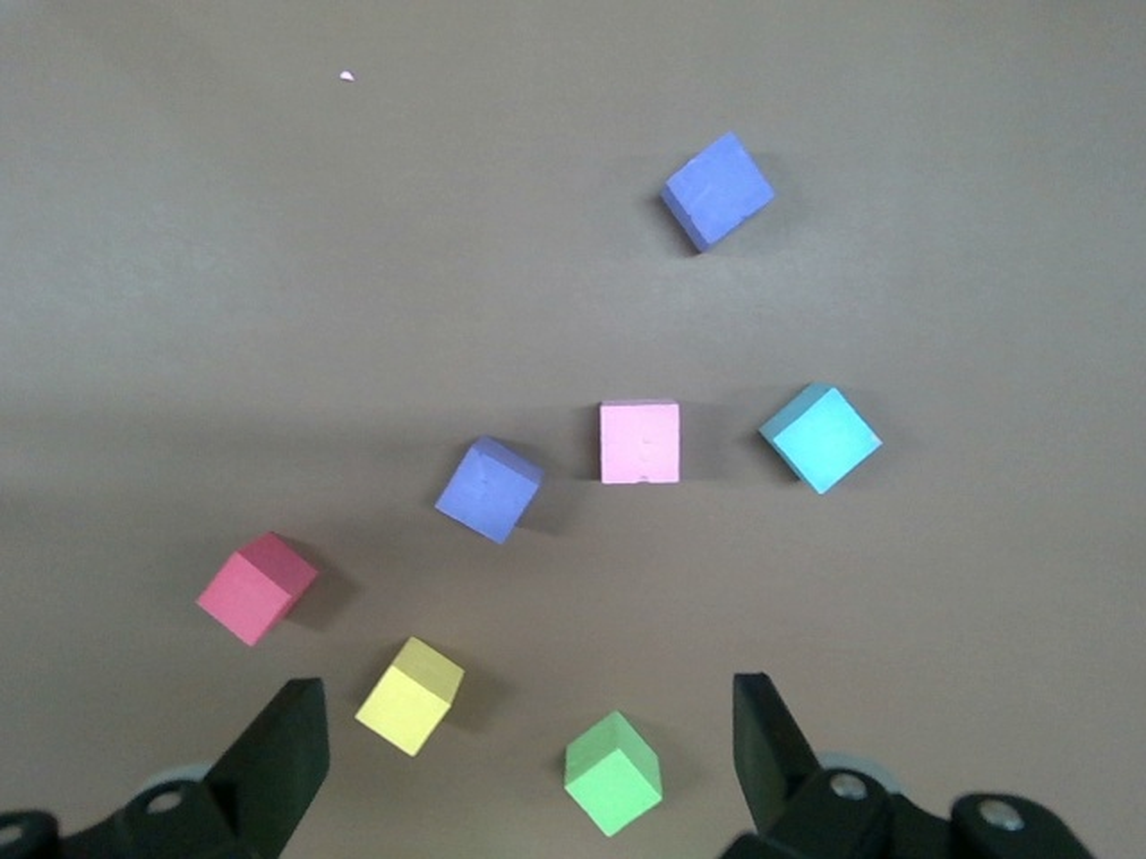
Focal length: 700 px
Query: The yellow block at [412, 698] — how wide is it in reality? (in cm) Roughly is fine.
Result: Looks like 6cm.
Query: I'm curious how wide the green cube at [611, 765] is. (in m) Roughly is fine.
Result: It measures about 0.08m.
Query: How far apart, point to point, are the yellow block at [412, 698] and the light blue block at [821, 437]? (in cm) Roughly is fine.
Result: About 39cm, straight-line.
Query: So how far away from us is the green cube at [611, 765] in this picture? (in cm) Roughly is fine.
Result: The green cube at [611, 765] sits about 58cm away.
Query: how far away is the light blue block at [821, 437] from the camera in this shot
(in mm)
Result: It's roughly 527mm from the lens.
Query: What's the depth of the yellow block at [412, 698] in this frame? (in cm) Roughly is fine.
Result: Maybe 57cm.
